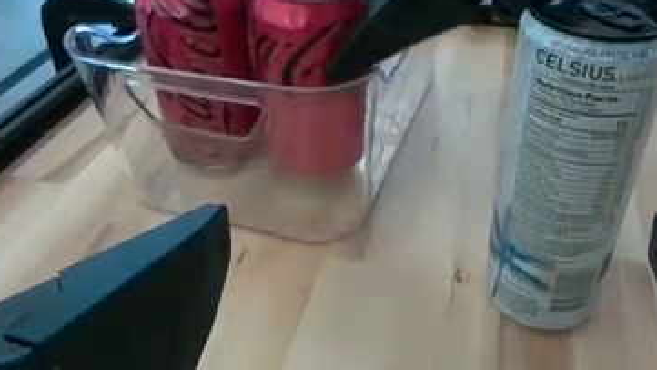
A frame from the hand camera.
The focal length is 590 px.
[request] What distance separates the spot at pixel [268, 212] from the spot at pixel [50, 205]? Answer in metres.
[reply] 0.134
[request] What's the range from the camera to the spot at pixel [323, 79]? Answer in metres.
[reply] 0.306
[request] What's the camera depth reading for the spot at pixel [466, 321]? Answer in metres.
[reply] 0.290
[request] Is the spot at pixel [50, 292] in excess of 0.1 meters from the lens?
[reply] No
